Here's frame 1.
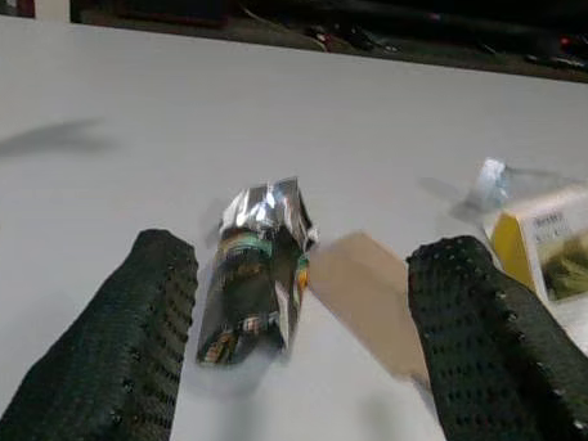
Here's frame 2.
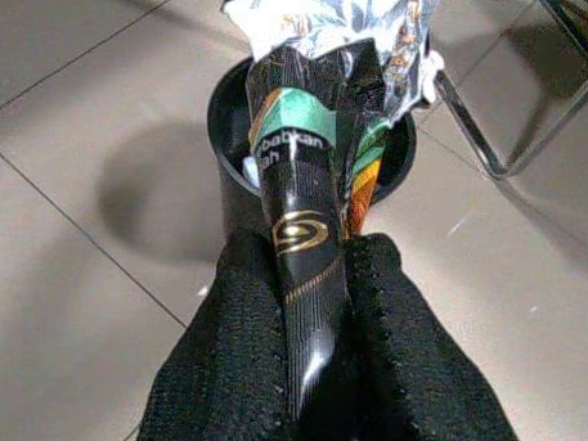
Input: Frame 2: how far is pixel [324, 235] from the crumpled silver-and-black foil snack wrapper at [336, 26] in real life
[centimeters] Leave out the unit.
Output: 5.3
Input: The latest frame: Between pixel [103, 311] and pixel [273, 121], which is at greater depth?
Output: pixel [103, 311]
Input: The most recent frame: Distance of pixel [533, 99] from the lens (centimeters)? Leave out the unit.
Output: 101.8
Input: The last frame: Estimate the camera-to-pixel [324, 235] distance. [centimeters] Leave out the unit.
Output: 8.1
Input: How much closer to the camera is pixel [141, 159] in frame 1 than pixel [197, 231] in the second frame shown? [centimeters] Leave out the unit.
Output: 45.8
